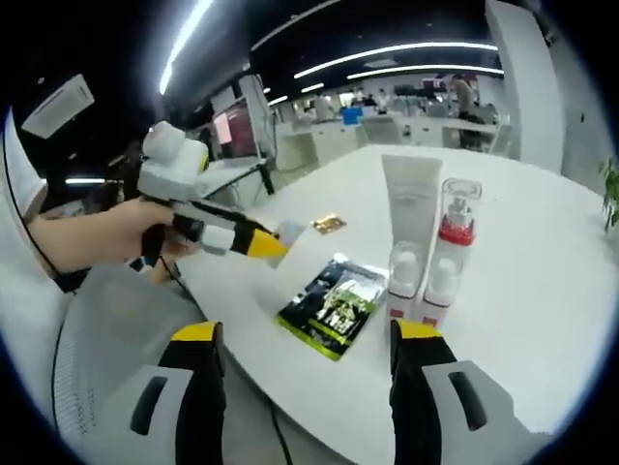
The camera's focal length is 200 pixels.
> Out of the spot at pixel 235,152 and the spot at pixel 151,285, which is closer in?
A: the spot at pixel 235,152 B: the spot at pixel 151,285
B
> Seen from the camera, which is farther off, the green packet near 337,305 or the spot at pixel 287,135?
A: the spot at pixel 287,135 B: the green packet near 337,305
A
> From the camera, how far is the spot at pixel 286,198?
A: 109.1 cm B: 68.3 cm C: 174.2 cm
B
